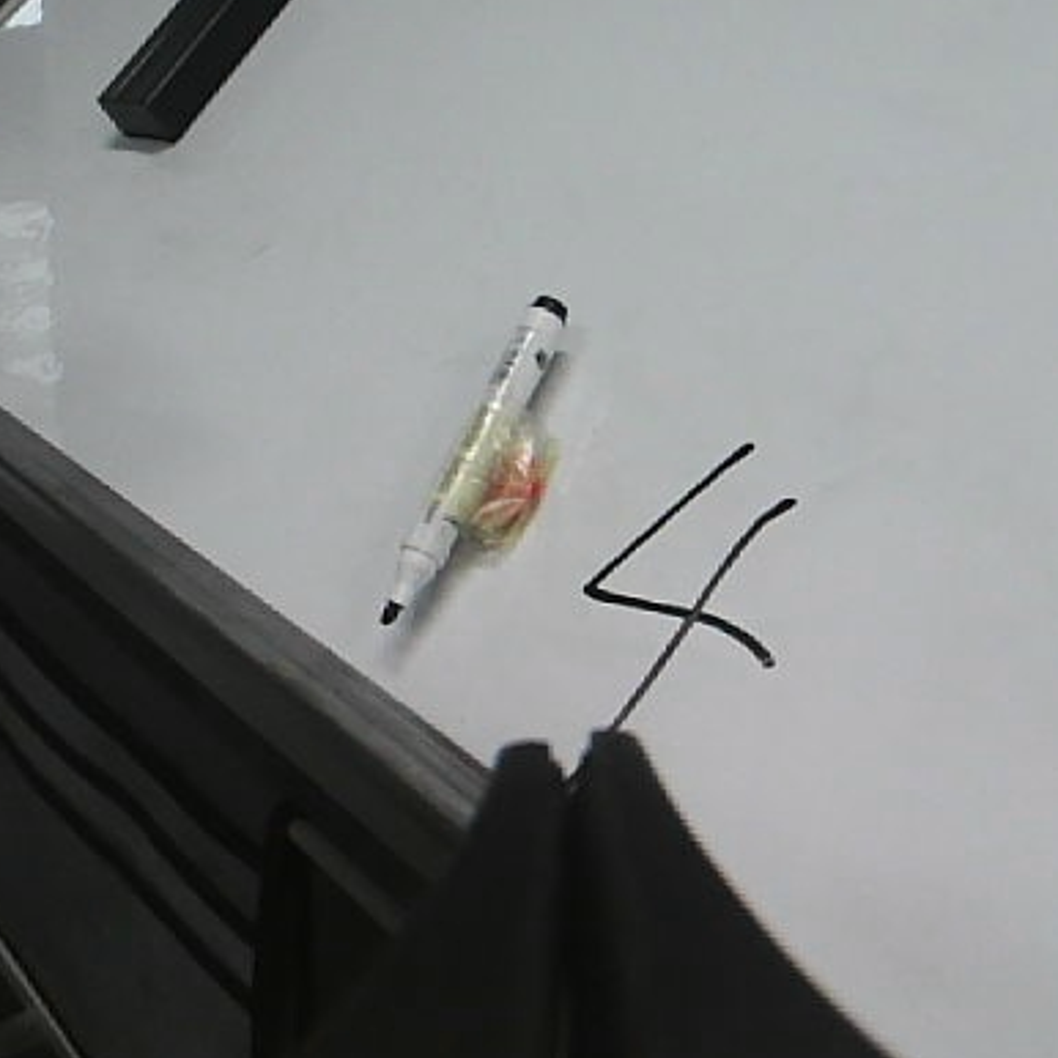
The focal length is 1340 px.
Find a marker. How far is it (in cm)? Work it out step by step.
Location: (530, 352)
Endpoints: (389, 624), (559, 301)
Size in pixels = √((559 − 389)² + (624 − 301)²) = 365 px
Physical size ≈ 12.6 cm
Depth = focal length × physical size ÷ size in pixels = 1340 × 12.6 ÷ 365 = 46.3 cm
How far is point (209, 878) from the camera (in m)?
0.624
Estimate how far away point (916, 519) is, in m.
0.383
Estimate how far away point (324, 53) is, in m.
0.683
